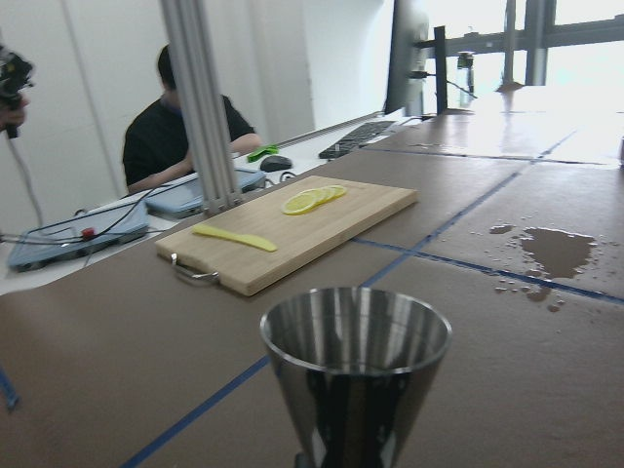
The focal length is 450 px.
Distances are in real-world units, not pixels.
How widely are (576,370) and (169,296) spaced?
1.453 ft

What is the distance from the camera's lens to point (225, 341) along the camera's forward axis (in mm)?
462

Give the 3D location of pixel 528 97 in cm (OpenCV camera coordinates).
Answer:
(54.9, -35.2, 114.9)

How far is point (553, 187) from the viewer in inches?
25.00

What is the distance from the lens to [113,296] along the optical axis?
0.60m

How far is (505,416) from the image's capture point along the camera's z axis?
0.31 meters

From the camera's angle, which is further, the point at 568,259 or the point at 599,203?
the point at 599,203

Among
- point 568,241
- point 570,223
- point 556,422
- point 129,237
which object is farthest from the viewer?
point 129,237

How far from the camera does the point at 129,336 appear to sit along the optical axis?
50.9 cm

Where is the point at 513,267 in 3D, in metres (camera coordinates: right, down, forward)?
(0.211, 0.033, 0.476)

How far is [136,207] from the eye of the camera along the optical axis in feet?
4.08

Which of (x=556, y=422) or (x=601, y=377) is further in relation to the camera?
(x=601, y=377)

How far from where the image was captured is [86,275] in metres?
0.69

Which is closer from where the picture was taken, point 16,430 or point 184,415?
point 184,415

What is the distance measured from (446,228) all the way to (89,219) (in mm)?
1000

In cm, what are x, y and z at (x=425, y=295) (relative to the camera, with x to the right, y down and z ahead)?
(11.5, 6.0, 46.1)

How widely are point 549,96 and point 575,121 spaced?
0.879ft

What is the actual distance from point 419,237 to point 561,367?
270 mm

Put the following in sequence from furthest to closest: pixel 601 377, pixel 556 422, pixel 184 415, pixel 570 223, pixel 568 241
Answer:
pixel 570 223
pixel 568 241
pixel 184 415
pixel 601 377
pixel 556 422

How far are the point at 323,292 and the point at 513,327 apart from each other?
0.854 ft

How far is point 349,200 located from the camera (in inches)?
28.01

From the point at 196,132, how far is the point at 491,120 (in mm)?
663

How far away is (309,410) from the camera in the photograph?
0.607 ft
